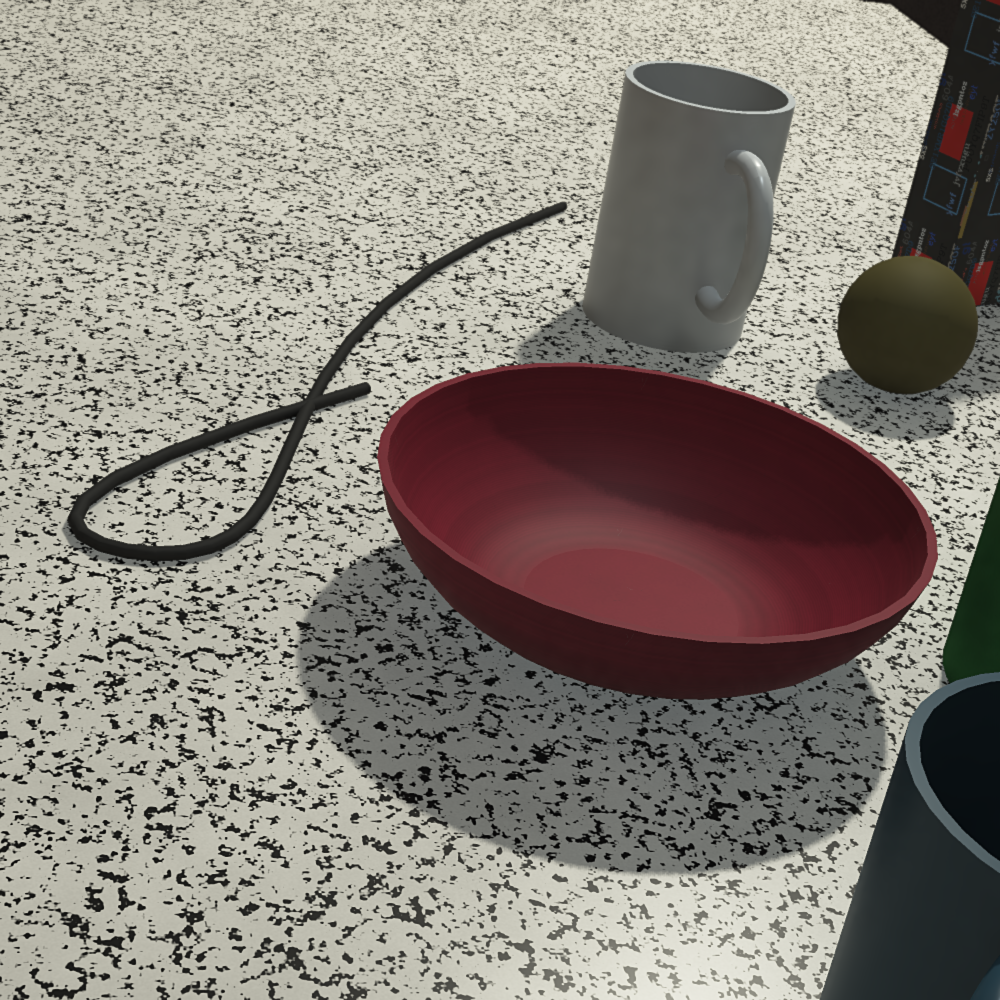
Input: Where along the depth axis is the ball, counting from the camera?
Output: about 69.3 centimeters
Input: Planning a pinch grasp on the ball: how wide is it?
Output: about 5.5 centimeters
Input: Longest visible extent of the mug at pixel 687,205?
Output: about 12.5 centimeters
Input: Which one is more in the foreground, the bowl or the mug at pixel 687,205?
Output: the bowl
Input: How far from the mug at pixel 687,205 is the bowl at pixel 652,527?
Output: about 17.7 centimeters
